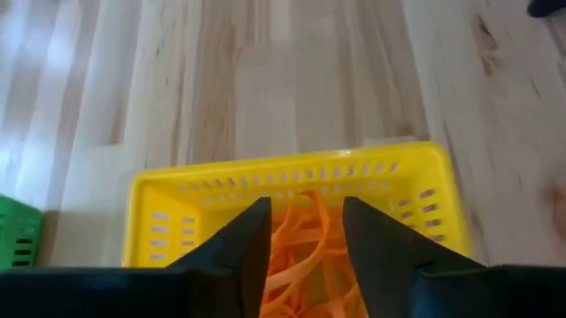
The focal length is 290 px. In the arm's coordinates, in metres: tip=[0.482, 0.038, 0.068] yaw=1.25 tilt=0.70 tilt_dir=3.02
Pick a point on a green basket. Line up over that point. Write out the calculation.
Green basket: at (20, 216)
Spot straight below the gripper: (319, 226)
Offset right in the image ≈ -0.197 m
Offset up in the image ≈ 0.010 m
Image right, in the arm's axes = (cos(yaw), sin(yaw)) = (cos(1.25), sin(1.25)) = (0.315, 0.949)
Image up, in the arm's axes = (-sin(yaw), cos(yaw)) = (-0.949, 0.315)
Move = offset right × image right + offset up × image up = -0.197 × (0.315, 0.949) + 0.010 × (-0.949, 0.315) = (-0.072, -0.184) m
Goal = tip + move = (0.482, 0.038) + (-0.072, -0.184) = (0.410, -0.146) m
Length of the move = √((-0.072)² + (-0.184)²) = 0.198 m
Lined up already (within 0.02 m)? 0.198 ≥ 0.02, so no
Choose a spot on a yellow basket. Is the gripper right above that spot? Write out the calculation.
Yellow basket: at (187, 199)
Spot straight below the gripper: (319, 226)
Offset right in the image ≈ -0.076 m
Offset up in the image ≈ 0.017 m
Image right, in the arm's axes = (cos(yaw), sin(yaw)) = (cos(1.25), sin(1.25)) = (0.315, 0.949)
Image up, in the arm's axes = (-sin(yaw), cos(yaw)) = (-0.949, 0.315)
Move = offset right × image right + offset up × image up = -0.076 × (0.315, 0.949) + 0.017 × (-0.949, 0.315) = (-0.040, -0.067) m
Goal = tip + move = (0.482, 0.038) + (-0.040, -0.067) = (0.442, -0.029) m
Length of the move = √((-0.040)² + (-0.067)²) = 0.078 m
Lined up (within 0.02 m)? 0.078 ≥ 0.02, so no
